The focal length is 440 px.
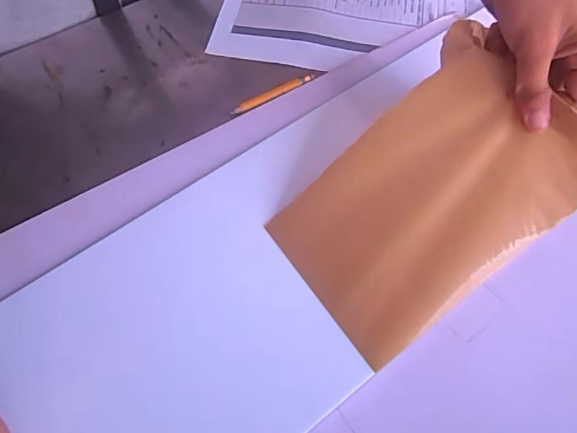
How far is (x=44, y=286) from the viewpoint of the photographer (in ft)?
1.064

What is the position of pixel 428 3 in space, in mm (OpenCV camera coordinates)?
(148, -225, 454)

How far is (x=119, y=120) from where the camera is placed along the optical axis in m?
0.397

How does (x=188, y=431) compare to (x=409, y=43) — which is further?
(x=409, y=43)

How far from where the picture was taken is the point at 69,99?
1.342 ft

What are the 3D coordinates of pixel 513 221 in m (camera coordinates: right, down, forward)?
(0.152, 0.003, 0.290)

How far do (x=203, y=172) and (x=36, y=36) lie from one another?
0.234m

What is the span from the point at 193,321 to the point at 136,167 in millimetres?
136

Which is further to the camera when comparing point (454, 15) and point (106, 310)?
point (454, 15)

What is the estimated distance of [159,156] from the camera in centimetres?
37.1

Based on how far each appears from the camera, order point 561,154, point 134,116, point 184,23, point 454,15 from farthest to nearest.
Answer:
point 184,23 > point 454,15 > point 134,116 > point 561,154

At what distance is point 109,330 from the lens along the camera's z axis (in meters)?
0.324

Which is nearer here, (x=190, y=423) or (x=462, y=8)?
(x=190, y=423)

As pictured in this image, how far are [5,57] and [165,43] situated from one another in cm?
15.0

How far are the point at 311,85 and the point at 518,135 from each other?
188 millimetres

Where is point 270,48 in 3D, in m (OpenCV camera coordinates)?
(-0.017, -0.168, 0.437)

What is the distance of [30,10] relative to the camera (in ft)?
1.360

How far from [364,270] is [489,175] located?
0.355ft

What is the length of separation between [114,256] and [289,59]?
0.247 meters

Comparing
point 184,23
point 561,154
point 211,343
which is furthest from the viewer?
point 184,23

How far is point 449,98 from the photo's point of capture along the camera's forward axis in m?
0.308

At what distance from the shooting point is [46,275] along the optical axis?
1.074ft

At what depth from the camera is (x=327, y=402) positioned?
0.295 metres
